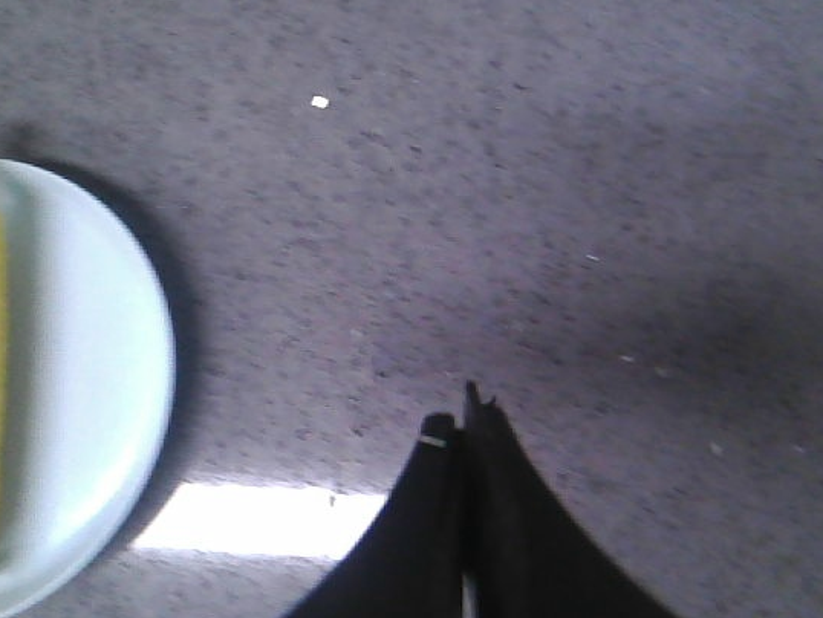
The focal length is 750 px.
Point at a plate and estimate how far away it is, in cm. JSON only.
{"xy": [89, 389], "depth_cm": 30.3}
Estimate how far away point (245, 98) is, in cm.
32.1
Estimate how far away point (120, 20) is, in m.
0.329
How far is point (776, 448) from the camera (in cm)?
28.8
